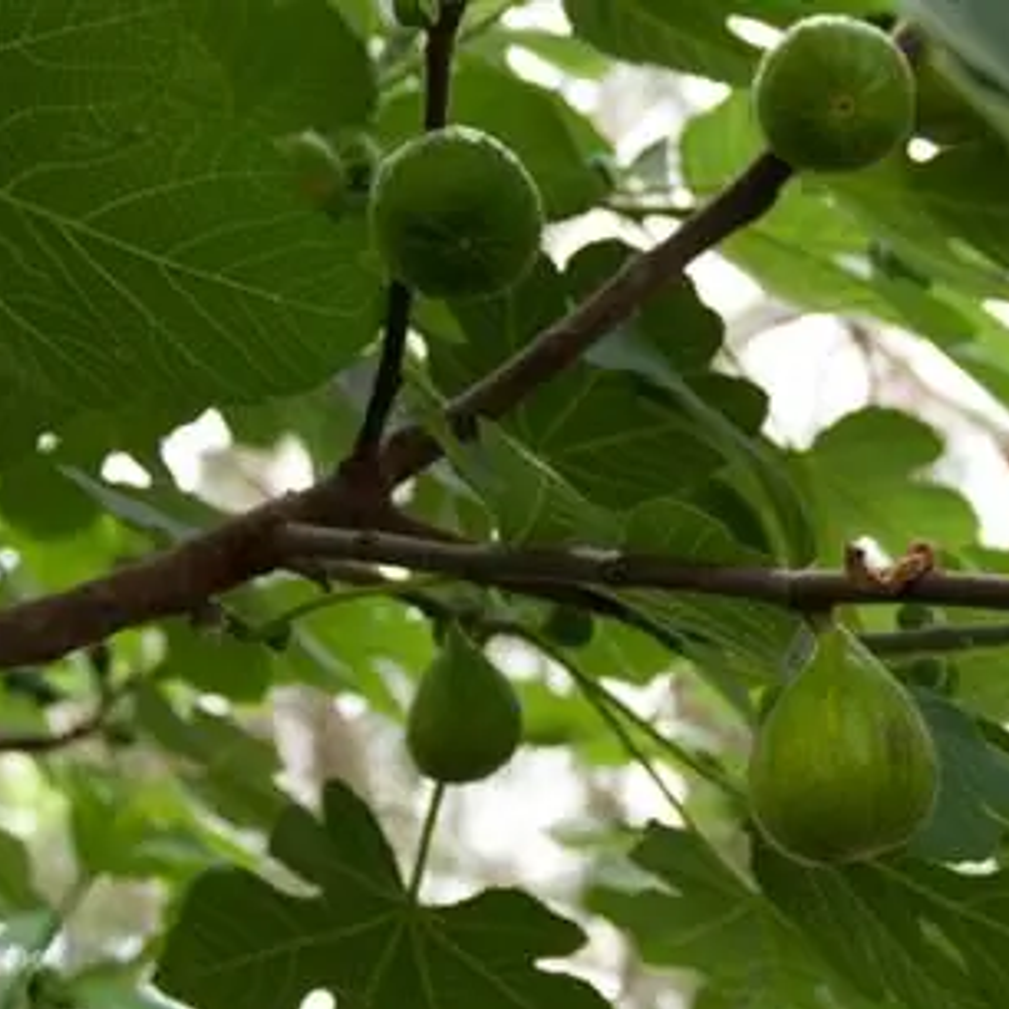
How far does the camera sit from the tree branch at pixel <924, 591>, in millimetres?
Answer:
Approximately 746mm
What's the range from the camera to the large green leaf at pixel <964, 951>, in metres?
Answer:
Approximately 0.924m
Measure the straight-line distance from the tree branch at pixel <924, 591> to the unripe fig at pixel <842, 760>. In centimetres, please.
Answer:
Approximately 3.9cm
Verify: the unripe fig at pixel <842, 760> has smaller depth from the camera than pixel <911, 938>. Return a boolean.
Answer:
True
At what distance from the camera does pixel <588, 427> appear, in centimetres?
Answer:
Approximately 97.2cm
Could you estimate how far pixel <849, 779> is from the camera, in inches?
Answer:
Approximately 29.3in
